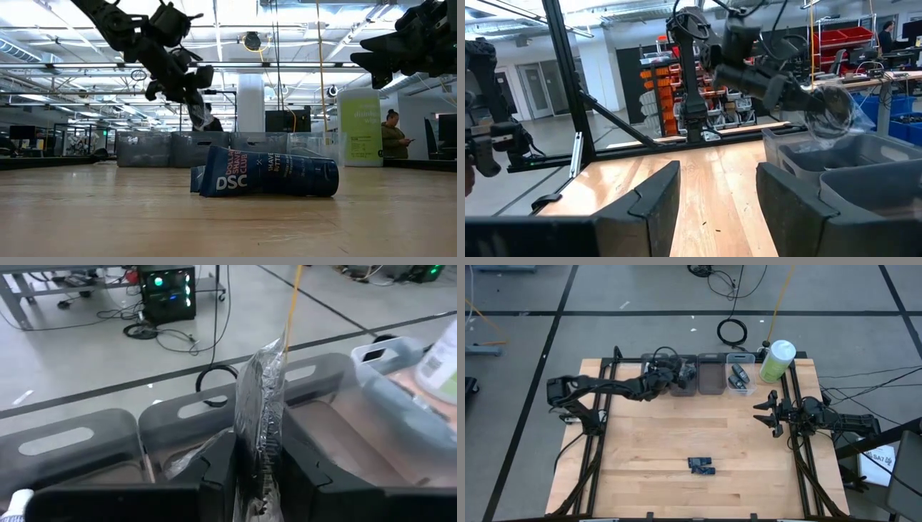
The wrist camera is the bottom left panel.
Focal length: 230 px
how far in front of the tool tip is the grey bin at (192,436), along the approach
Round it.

14 centimeters

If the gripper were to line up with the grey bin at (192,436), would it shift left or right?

Left

